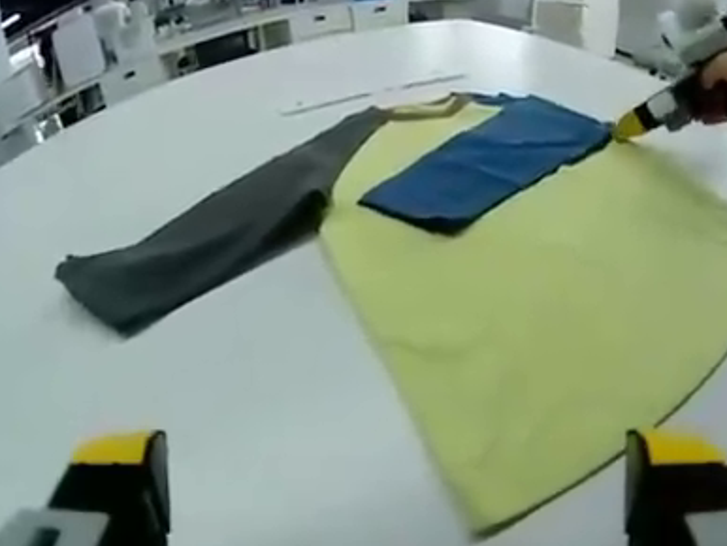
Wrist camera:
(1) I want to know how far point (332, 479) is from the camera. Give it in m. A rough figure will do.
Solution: 0.16 meters or so.
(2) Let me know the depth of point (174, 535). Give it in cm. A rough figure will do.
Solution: It's roughly 14 centimeters from the lens.
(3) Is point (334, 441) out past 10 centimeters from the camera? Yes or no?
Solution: yes
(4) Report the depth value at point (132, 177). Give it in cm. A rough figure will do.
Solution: Estimated at 45 centimeters.
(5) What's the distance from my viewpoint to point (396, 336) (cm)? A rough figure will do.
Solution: About 22 centimeters.
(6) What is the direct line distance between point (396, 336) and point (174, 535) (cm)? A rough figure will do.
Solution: Roughly 16 centimeters in a straight line.
